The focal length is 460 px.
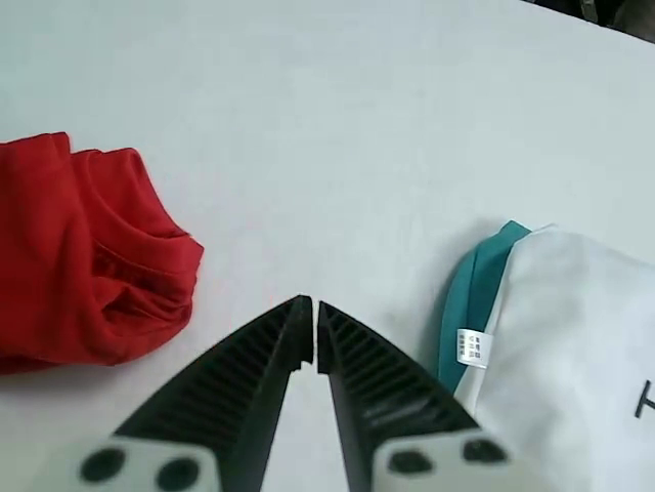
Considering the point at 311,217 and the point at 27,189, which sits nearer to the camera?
the point at 27,189

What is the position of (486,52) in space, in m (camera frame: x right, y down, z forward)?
(0.107, -0.138, 0.331)

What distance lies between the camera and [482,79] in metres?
0.319

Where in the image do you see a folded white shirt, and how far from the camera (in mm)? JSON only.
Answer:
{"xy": [572, 347], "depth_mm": 194}

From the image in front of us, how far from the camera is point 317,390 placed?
213mm

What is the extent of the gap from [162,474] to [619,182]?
33.2cm

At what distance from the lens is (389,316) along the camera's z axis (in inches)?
9.30

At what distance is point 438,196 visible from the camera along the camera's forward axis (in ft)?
0.893

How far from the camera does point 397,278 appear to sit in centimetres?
24.6

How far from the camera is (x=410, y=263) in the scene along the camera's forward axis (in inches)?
9.87

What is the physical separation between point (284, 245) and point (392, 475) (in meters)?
0.175

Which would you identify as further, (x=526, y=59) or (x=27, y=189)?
(x=526, y=59)

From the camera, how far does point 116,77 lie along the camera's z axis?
25.4 centimetres

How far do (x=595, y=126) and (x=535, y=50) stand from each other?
72 mm

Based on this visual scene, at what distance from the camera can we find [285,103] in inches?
10.75

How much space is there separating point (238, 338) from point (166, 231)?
10.9 centimetres

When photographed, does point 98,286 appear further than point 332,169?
No

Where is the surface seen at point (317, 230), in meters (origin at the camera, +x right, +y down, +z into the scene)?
(-0.010, -0.009, 0.246)
